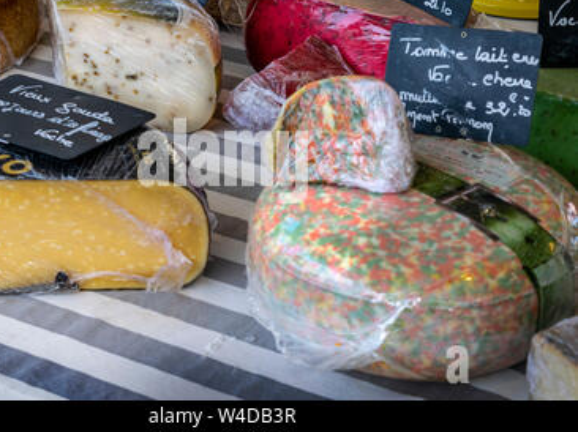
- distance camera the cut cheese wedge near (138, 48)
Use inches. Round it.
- 43 in
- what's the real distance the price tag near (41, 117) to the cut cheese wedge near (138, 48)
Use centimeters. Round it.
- 17 cm
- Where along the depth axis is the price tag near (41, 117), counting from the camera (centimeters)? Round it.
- 95 cm
